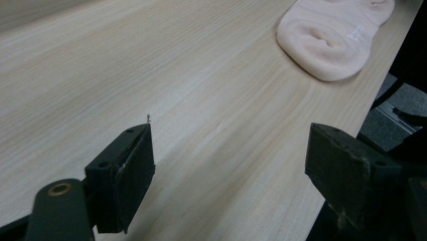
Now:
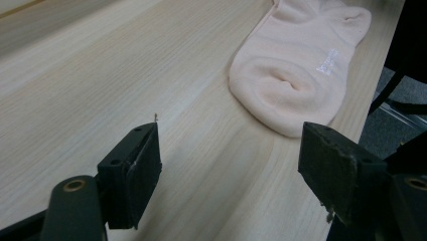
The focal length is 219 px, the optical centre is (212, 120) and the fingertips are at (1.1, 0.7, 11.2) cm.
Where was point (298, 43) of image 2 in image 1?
[332, 16]
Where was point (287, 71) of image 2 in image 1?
[324, 32]
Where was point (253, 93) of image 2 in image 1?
[296, 44]
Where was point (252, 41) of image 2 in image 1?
[295, 9]
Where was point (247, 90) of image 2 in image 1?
[292, 41]
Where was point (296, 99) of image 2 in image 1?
[331, 52]
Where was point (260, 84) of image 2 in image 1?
[302, 39]
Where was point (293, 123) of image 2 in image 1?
[327, 68]
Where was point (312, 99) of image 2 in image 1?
[343, 54]
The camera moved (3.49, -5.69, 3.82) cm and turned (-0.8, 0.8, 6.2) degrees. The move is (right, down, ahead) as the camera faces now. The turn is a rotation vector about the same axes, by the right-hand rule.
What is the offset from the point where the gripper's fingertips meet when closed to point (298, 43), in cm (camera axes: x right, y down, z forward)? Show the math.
In image 1: (332, 16)
Lens distortion: small
Corrected for the turn = (332, 16) rotated by (0.8, -0.8, -6.2) degrees = (317, 1)
Disparity in y = 1 - 43 = -42 px
Pixels from centre = 1 - 120 = -119 px
Depth = (focal length · move down - pixels from centre · move ahead) / disparity = (219 · (-5.69) - (-119) · 3.82) / (-42) = (-1246.11 - (-454.58)) / (-42) = -791.53 / (-42) = 18.8 cm
Right of the camera = (x - centre x) · depth / focal length = (298 - 212) · 18.8 / 219 = 7.4 cm
Down from the camera = (y - centre y) · depth / focal length = (43 - 120) · 18.8 / 219 = -6.6 cm
From the fingertips = (right, down, depth) - fingertips = (7.4, -6.6, 18.8) - (1.1, 0.7, 11.2) = (6.3, -7.3, 7.6) cm
If I closed now, would that point be between the fingertips? no
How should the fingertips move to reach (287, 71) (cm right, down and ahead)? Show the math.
In image 1: (324, 32)
Lens distortion: small
Corrected for the turn = (324, 32) rotated by (0.8, -0.8, -6.2) degrees = (311, 18)
Disparity in y = 18 - 71 = -53 px
Pixels from centre = 18 - 120 = -102 px
Depth = (focal length · move down - pixels from centre · move ahead) / disparity = (219 · (-5.69) - (-102) · 3.82) / (-53) = (-1246.11 - (-389.64)) / (-53) = -856.47 / (-53) = 16.2 cm
Right of the camera = (x - centre x) · depth / focal length = (287 - 212) · 16.2 / 219 = 5.5 cm
Down from the camera = (y - centre y) · depth / focal length = (71 - 120) · 16.2 / 219 = -3.6 cm
From the fingertips = (right, down, depth) - fingertips = (5.5, -3.6, 16.2) - (1.1, 0.7, 11.2) = (4.4, -4.3, 5.0) cm
If I closed now, would that point be between the fingertips? no
